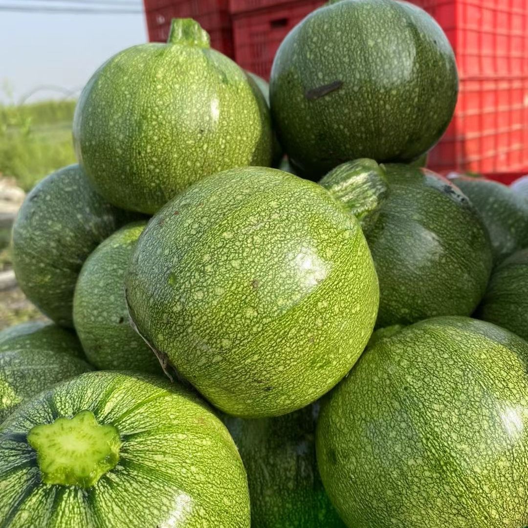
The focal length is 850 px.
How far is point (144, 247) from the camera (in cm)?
37.2
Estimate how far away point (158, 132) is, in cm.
41.8
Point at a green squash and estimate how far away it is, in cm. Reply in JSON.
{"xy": [254, 289], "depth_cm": 34.9}
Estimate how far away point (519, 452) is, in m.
0.348
